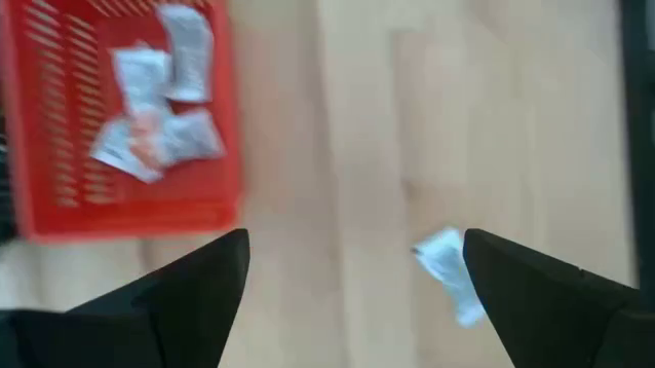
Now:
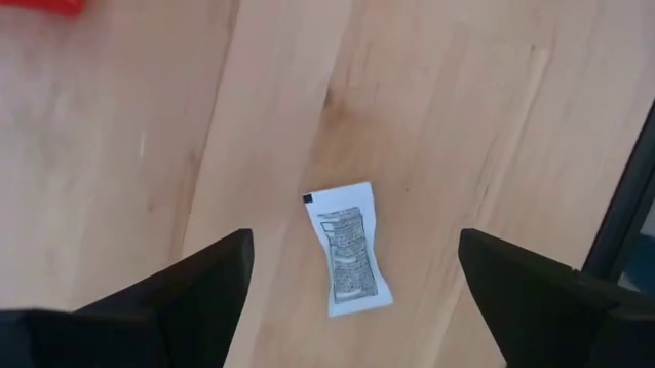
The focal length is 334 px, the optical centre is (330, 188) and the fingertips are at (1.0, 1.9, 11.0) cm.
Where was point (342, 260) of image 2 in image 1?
[456, 285]
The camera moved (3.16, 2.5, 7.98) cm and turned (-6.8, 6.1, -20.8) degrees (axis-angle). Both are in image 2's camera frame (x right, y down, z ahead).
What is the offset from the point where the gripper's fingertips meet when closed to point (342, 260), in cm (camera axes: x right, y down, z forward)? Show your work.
Same point in image 1: (456, 285)
Lens distortion: small
Corrected for the turn = (456, 285) rotated by (6.8, -6.1, 20.8) degrees = (381, 272)
Parallax in x = 381 - 342 = 39 px
Pixels from centre = 381 - 330 = 51 px
Depth = (focal length * move right - pixels from centre * move ahead) / parallax = (334 * 3.16 - 51 * 7.98) / 39 = (1055.44 - 406.98) / 39 = 648.46 / 39 = 16.6 cm
Right of the camera = (x - centre x) * depth / focal length = (342 - 330) * 16.6 / 334 = 0.6 cm
Down from the camera = (y - centre y) * depth / focal length = (260 - 188) * 16.6 / 334 = 3.6 cm
Offset = (right, down, depth) - fingertips = (0.6, 3.6, 16.6) - (1.0, 1.9, 11.0) = (-0.4, 1.7, 5.6) cm
If I closed now, would that point be between the fingertips? no
